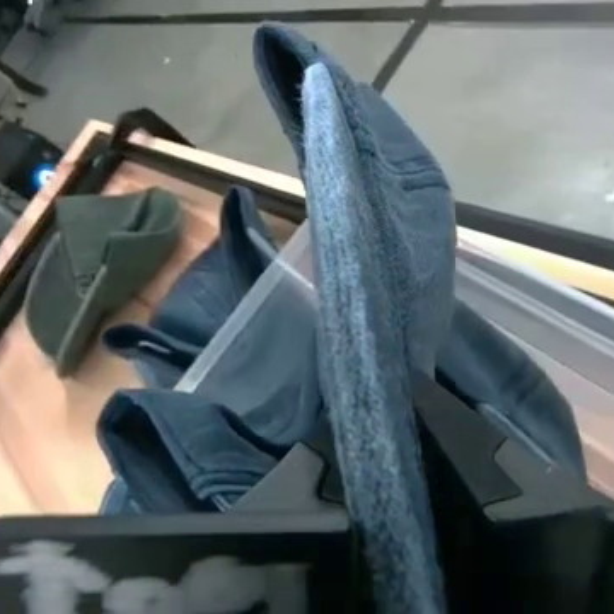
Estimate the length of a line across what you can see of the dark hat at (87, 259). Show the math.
Physical size ≈ 20.1 cm
Edge pixels: (29, 329), (145, 191)
Size in the image = sqrt((145 - 29)^2 + (329 - 191)^2) = 180 px
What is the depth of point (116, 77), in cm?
319.3
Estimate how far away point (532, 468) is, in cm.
6.7
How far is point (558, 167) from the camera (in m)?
1.350
